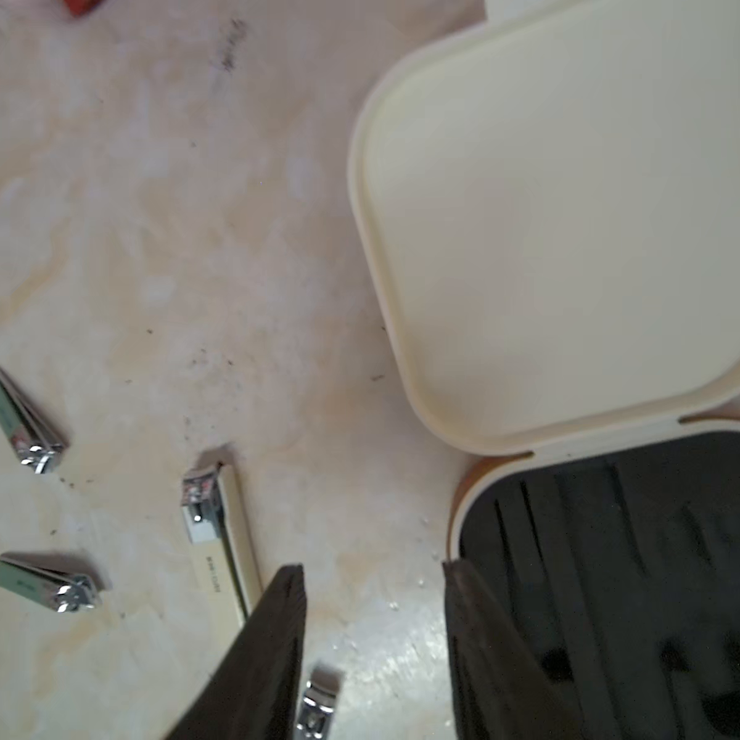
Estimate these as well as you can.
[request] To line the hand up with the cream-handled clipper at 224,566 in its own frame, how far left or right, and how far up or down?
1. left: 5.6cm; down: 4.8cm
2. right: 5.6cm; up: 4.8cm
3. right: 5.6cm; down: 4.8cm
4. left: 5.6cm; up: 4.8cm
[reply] 1
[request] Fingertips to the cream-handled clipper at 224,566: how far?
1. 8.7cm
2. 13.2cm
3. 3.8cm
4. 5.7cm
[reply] 1
